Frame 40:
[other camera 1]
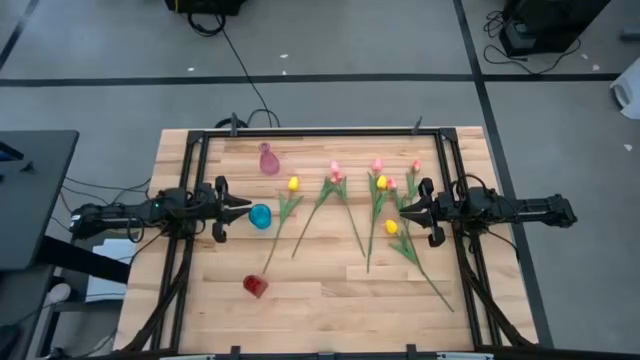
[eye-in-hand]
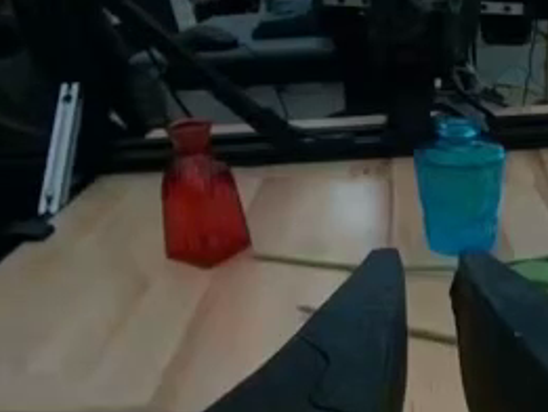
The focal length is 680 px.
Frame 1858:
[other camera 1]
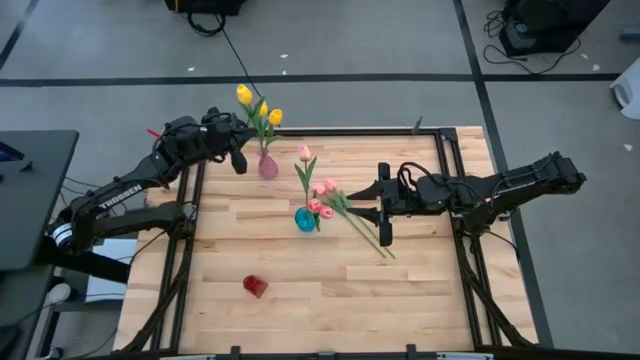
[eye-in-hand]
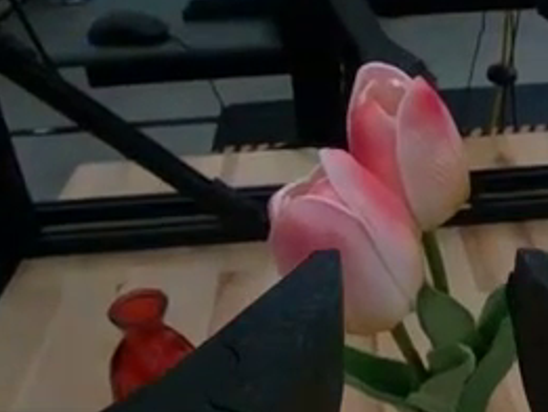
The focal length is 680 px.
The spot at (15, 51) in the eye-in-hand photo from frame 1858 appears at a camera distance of 59.3 centimetres.
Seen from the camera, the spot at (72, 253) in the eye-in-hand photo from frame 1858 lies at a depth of 69.6 centimetres.
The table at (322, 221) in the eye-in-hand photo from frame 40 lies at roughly 60.1 centimetres from the camera.
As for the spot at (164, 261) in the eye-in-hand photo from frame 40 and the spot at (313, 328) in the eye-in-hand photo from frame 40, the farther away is the spot at (164, 261) in the eye-in-hand photo from frame 40.
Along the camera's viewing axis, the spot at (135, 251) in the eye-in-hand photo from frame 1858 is 68.8 centimetres out.
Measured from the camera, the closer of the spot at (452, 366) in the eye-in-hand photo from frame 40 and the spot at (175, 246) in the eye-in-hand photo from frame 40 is the spot at (452, 366) in the eye-in-hand photo from frame 40.
